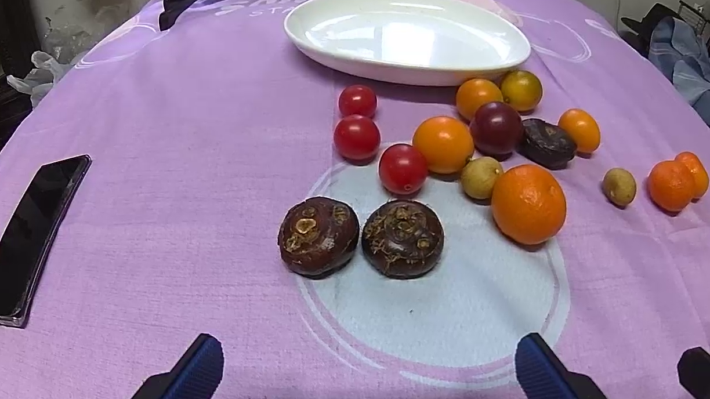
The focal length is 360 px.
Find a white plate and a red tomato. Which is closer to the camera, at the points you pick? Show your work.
White plate: pixel (388, 36), depth ≈ 34.9 cm
Red tomato: pixel (404, 169), depth ≈ 20.1 cm
Compare the depths: 20.1 < 34.9
Closer to the camera: red tomato
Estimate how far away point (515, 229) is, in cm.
18.3
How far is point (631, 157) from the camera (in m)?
0.253
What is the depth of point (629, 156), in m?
0.254
